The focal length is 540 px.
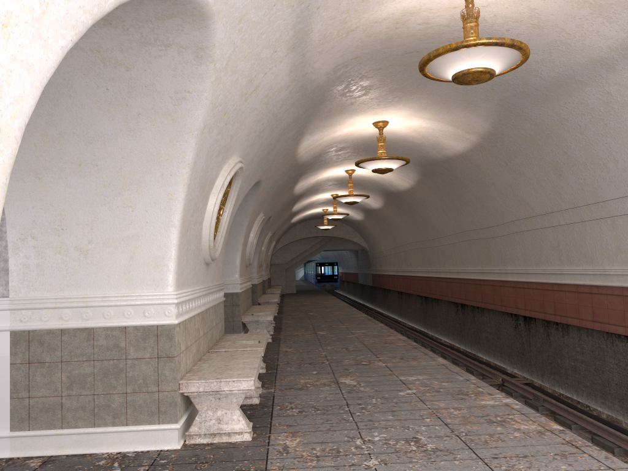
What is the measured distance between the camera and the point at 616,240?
7.63m

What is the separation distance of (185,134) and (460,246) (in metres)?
11.4

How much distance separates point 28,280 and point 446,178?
9.85 m

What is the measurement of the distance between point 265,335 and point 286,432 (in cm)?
268

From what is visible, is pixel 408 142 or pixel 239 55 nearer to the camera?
pixel 239 55

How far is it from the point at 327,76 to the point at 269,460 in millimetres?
4444

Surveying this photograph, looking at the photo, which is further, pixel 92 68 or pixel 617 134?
pixel 617 134

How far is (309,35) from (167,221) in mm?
2138

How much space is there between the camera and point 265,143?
7164mm

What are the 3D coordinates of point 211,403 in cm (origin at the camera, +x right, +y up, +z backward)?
(-84, -138, -445)

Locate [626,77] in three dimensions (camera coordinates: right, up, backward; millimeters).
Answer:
(3371, 1703, -5867)

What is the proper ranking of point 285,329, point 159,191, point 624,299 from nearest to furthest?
point 159,191
point 624,299
point 285,329

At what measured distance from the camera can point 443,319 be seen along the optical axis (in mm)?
16775

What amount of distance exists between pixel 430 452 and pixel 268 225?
479 inches

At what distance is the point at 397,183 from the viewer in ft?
50.2

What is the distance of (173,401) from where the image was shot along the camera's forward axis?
4309 mm

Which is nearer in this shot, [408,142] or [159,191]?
[159,191]

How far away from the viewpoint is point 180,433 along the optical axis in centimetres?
440

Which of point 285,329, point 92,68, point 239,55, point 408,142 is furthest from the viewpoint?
point 285,329

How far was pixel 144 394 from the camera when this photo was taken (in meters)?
4.30

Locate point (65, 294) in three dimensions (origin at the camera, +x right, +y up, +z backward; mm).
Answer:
(-1979, -466, -4327)

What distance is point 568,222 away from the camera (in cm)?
878

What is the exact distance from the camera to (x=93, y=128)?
4.01 m
